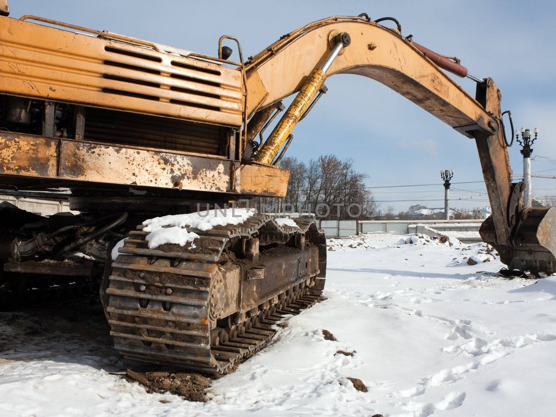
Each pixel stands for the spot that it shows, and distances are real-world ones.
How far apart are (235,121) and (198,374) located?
2.00 m

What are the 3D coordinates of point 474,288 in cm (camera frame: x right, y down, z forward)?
(312, 127, 785)

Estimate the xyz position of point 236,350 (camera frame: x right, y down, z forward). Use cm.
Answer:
(-31, 109, 382)

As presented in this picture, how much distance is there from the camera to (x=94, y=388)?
10.2 feet

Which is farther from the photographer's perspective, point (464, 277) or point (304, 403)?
point (464, 277)

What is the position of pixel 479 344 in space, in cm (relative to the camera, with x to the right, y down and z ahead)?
(183, 124, 451)

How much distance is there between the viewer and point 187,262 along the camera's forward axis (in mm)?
3273

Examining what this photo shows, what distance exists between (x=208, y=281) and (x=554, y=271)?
841 cm

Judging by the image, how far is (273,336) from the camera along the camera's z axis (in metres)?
4.75

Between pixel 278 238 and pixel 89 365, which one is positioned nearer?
pixel 89 365

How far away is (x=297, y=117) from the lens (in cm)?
526

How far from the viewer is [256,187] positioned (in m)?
4.41

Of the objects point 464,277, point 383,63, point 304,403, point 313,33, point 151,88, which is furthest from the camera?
point 464,277

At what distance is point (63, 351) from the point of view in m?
4.07

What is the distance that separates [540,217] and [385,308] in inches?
189

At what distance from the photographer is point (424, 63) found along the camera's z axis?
7.24 meters

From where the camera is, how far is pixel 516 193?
9315 millimetres

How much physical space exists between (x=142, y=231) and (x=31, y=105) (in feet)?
4.01

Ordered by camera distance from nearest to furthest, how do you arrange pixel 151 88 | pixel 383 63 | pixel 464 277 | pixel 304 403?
1. pixel 304 403
2. pixel 151 88
3. pixel 383 63
4. pixel 464 277

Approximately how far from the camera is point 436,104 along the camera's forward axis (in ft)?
25.9

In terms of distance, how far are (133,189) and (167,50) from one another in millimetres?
1211

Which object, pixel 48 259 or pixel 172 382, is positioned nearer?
pixel 172 382

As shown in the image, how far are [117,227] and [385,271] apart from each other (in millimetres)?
8563
